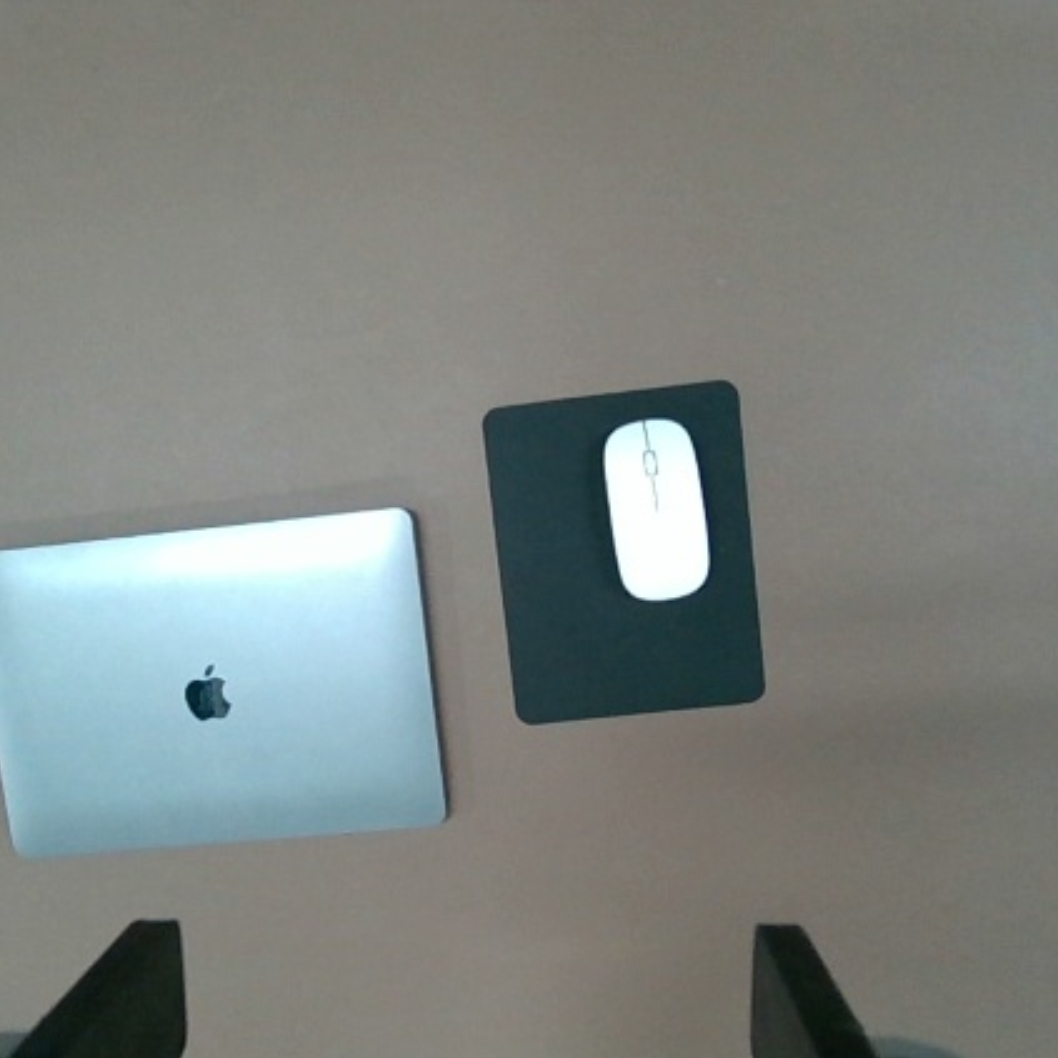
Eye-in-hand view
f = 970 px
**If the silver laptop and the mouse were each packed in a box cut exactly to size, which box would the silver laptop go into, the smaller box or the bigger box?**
the bigger box

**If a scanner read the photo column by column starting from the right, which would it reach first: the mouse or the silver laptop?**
the mouse

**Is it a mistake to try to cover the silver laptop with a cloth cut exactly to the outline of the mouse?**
yes

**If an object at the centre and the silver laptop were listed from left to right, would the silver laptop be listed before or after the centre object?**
before

